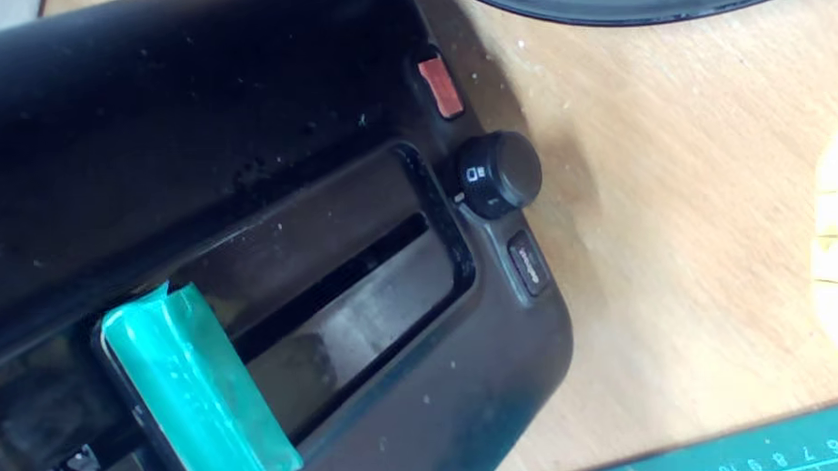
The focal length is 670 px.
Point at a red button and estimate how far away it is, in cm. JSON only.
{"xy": [439, 85], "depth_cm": 30.4}
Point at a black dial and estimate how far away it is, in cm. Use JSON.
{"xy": [500, 175], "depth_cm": 29.1}
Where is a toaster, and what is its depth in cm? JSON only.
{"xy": [104, 106], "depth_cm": 20.3}
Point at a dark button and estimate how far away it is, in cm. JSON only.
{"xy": [528, 262], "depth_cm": 32.3}
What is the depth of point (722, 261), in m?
0.323
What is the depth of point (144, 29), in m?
0.222
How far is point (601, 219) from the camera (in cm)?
34.8
